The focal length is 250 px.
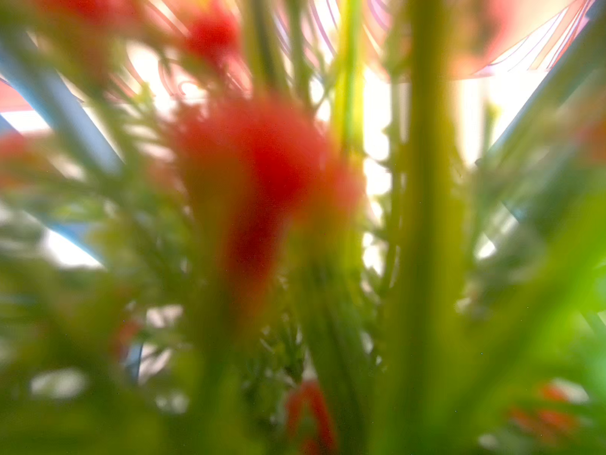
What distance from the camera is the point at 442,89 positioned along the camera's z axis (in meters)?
0.07

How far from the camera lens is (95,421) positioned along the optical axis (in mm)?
83

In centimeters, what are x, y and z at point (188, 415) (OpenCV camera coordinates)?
(-3.4, 5.2, 7.7)

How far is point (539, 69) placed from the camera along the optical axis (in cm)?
38.0

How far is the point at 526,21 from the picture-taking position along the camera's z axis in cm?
34.0

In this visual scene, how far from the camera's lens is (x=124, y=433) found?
0.07 metres

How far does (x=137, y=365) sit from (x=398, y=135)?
0.11 m

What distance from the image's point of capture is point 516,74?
14.51 inches

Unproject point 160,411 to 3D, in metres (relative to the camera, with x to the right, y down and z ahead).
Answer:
(-0.044, 0.053, 0.081)

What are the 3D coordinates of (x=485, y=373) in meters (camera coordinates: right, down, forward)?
(0.076, 0.057, 0.102)

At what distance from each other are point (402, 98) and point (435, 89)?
0.01 m

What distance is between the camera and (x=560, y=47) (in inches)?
15.11

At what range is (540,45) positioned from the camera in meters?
0.37

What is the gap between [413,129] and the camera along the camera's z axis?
0.215 ft
